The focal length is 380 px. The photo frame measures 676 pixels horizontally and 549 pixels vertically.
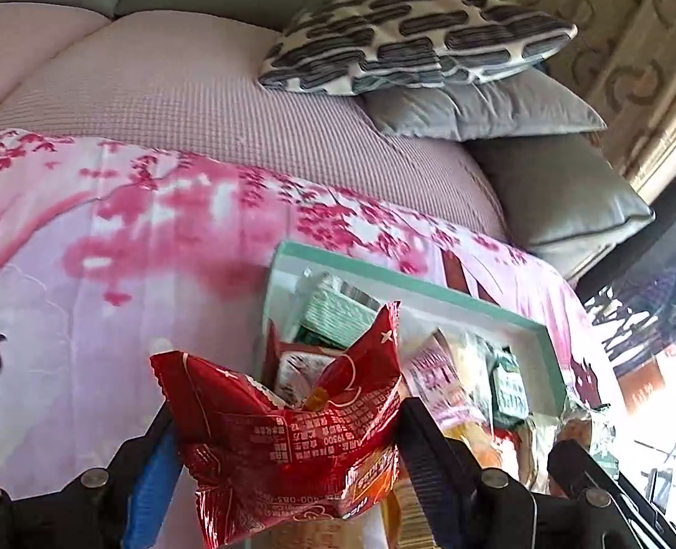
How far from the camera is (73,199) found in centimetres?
23.8

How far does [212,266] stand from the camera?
260 millimetres

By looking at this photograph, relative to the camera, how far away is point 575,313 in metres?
0.480

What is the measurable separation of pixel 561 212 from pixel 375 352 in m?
0.543

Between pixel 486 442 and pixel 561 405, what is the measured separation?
0.159m

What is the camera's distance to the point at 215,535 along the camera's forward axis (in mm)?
82

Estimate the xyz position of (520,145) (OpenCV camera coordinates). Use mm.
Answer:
(309, -218, 566)

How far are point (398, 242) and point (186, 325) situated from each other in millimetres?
218

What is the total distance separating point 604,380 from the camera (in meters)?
0.415

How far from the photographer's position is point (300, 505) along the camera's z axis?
81 mm

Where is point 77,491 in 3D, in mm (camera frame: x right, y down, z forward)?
(-53, 44, 56)

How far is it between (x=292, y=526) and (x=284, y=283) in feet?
0.558

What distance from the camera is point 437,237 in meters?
0.404

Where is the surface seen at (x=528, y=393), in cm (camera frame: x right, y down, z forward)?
(18.7, 10.9, 32.4)

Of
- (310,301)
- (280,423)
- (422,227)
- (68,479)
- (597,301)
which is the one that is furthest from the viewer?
(597,301)

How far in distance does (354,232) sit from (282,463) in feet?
0.915

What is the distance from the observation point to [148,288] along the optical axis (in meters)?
0.227

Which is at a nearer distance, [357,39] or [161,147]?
[161,147]

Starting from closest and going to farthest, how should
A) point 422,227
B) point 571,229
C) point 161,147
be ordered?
point 161,147
point 422,227
point 571,229

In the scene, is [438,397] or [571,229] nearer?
[438,397]

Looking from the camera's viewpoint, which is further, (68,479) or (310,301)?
(310,301)

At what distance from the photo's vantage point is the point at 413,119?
1.612 feet

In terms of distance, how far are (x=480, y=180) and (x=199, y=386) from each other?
569mm
